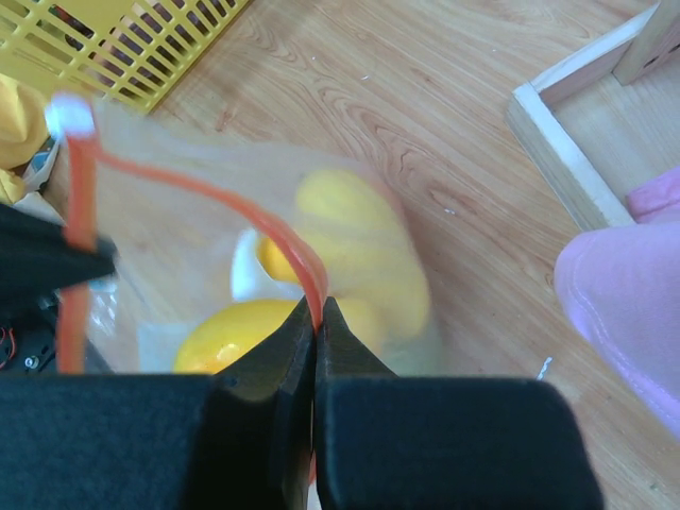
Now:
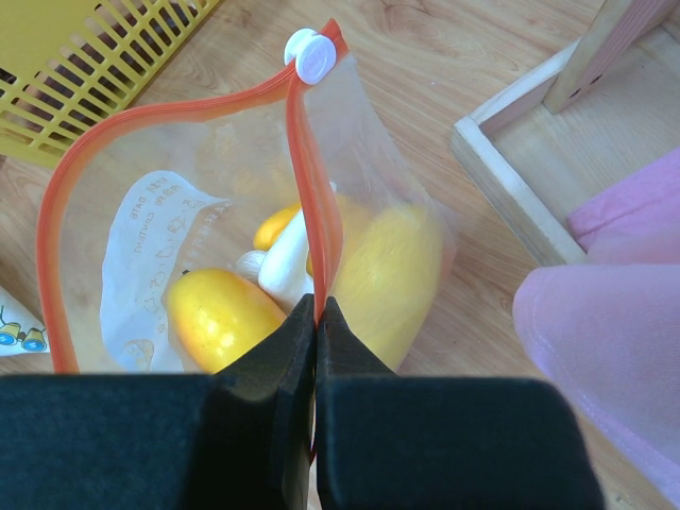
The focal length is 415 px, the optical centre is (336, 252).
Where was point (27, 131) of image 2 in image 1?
[100, 85]
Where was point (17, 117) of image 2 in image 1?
[93, 71]
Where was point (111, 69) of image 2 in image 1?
[177, 28]
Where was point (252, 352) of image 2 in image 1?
on the gripper
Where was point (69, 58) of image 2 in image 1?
[141, 17]
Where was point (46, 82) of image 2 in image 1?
[120, 38]
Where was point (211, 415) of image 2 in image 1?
on the gripper
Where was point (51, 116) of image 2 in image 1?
[122, 72]
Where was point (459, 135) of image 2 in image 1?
[517, 103]
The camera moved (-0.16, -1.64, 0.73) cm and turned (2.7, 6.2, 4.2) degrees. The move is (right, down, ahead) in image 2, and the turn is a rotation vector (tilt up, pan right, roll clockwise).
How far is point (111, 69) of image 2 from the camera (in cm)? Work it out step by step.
Same point in image 1: (177, 28)
Lens distortion: small
With the camera's turn undone = (177, 28) rotated by (-2.7, -6.2, -4.2) degrees = (112, 56)
Parallax in y = 56 - 69 = -13 px
Pixels from centre = 56 - 252 = -196 px
Depth = (focal length * move down - pixels from centre * move ahead) / parallax = (415 * (-1.64) - (-196) * 0.73) / (-13) = (-680.6 - (-143.08)) / (-13) = -537.52 / (-13) = 41.3 cm
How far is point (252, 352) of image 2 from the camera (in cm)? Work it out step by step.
Same point in image 1: it moves with the camera, so can't triangulate
Estimated depth ≈ 9.3 cm
